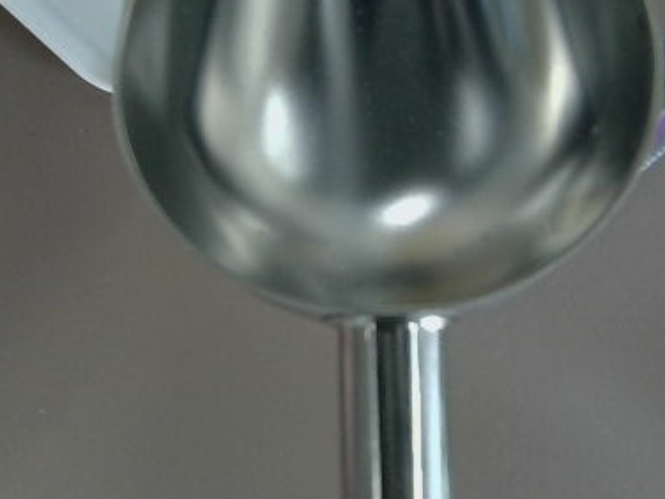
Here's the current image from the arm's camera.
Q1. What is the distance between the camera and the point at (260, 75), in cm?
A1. 13.6

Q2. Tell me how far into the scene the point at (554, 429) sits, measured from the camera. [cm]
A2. 38.7

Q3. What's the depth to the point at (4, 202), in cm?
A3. 33.3

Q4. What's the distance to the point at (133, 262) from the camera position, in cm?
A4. 34.5

